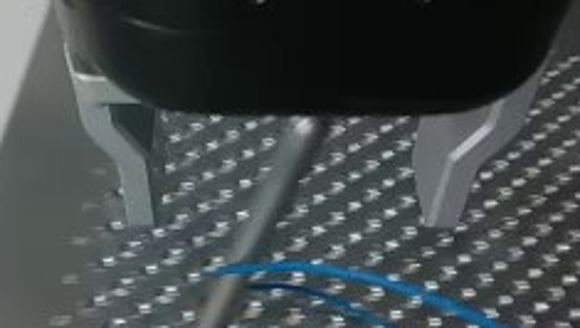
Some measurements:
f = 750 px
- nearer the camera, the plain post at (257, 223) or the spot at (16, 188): plain post at (257, 223)
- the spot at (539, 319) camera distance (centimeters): 39.1
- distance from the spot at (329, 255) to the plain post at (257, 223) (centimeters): 14.3
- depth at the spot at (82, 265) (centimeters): 33.3
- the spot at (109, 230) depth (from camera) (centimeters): 35.0
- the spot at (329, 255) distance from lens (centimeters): 38.2
